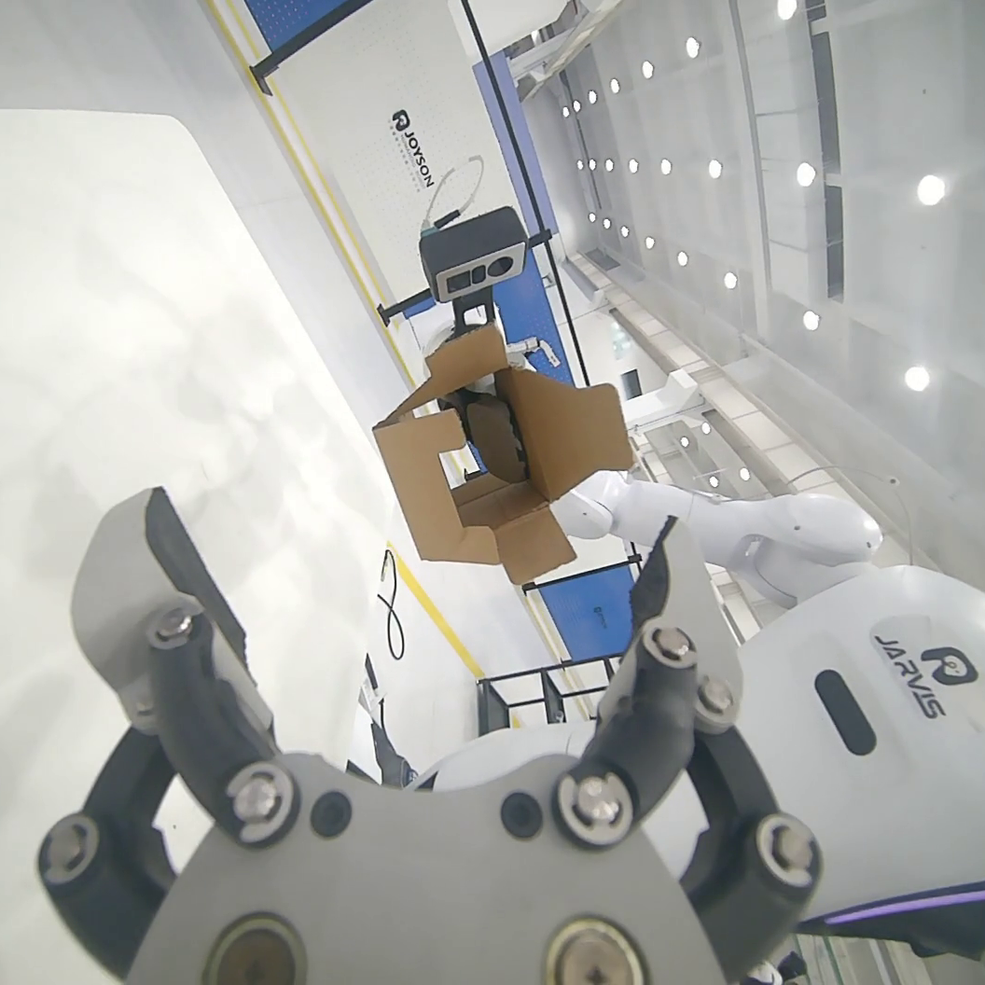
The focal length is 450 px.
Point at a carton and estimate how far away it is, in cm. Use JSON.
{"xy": [499, 518], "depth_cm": 26.0}
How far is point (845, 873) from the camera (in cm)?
28.9
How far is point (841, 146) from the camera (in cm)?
322.2
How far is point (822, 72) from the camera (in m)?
3.109
